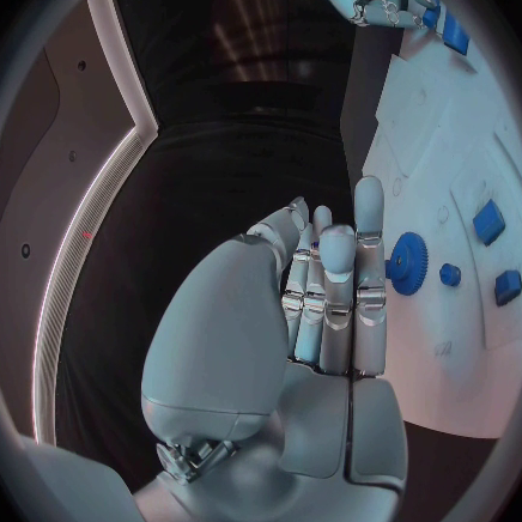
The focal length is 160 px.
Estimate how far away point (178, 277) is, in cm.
72.8
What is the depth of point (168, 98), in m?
1.094
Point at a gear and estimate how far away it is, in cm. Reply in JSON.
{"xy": [406, 265], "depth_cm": 13.6}
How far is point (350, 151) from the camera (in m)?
0.406
